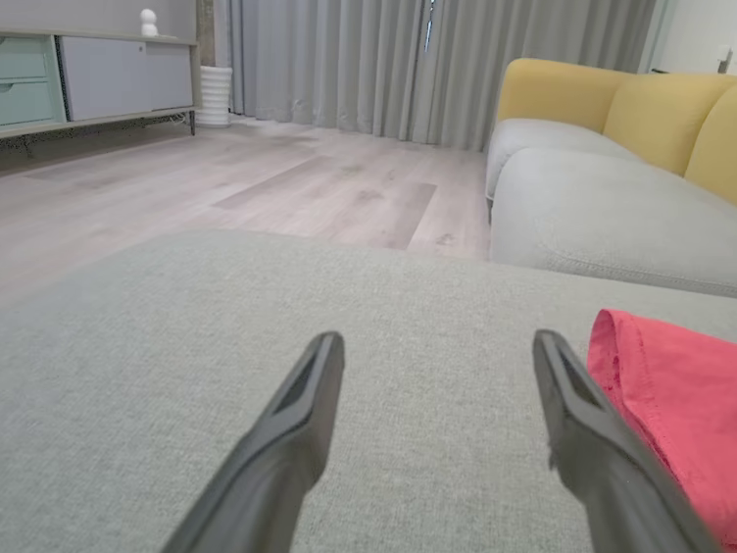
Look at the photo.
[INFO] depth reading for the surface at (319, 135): 343 centimeters
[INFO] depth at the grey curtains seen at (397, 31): 351 centimeters
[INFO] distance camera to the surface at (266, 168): 242 centimeters
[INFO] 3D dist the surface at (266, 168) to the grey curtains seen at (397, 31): 178 centimeters
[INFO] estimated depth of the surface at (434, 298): 37 centimeters
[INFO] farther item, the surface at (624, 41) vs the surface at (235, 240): the surface at (624, 41)
